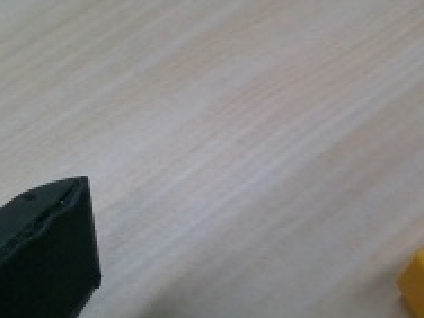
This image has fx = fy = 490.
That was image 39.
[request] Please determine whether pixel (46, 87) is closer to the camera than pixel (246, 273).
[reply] no
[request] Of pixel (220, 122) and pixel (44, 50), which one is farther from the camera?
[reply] pixel (44, 50)
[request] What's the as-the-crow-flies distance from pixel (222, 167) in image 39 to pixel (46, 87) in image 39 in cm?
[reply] 6 cm
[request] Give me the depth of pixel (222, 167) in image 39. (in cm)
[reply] 13 cm
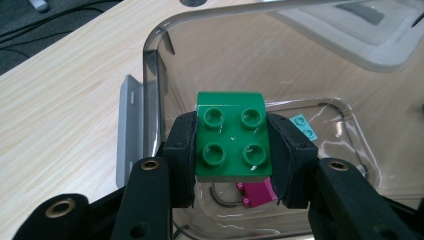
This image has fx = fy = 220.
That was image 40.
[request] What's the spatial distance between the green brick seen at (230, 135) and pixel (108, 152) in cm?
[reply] 20 cm
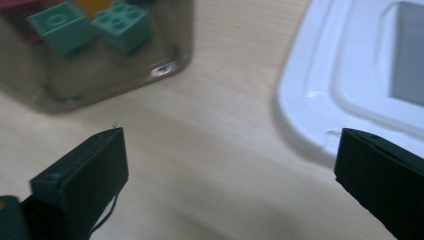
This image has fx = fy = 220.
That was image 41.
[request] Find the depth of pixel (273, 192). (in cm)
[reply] 13 cm
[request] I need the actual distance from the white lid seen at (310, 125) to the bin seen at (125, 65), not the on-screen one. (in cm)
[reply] 14 cm
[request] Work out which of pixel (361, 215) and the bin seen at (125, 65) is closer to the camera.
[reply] pixel (361, 215)
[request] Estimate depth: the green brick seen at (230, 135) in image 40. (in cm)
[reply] 10 cm
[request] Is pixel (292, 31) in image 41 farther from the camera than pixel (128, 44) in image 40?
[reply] no
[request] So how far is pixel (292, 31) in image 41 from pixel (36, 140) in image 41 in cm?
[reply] 22 cm
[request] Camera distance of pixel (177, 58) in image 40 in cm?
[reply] 18 cm
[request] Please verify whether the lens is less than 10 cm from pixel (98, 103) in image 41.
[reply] no
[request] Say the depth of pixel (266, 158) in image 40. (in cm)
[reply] 9 cm
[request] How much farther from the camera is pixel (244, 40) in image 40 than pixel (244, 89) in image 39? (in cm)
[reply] 5 cm
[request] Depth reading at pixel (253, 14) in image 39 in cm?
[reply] 15 cm
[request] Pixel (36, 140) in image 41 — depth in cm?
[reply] 14 cm
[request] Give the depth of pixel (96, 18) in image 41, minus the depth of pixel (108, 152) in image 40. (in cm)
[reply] -8 cm
